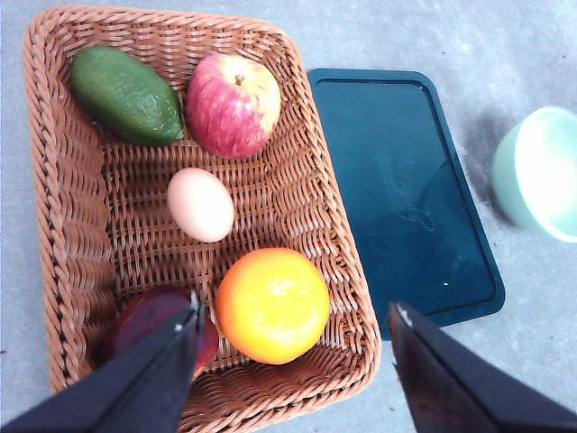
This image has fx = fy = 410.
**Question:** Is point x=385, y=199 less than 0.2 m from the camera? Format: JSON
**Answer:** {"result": false}

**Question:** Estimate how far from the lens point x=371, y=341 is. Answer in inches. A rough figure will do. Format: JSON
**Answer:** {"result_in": 11}

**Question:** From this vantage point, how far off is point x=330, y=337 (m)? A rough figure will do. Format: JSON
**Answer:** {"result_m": 0.31}

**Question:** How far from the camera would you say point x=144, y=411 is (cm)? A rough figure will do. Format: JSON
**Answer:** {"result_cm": 9}

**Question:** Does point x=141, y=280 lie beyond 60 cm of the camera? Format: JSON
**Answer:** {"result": false}

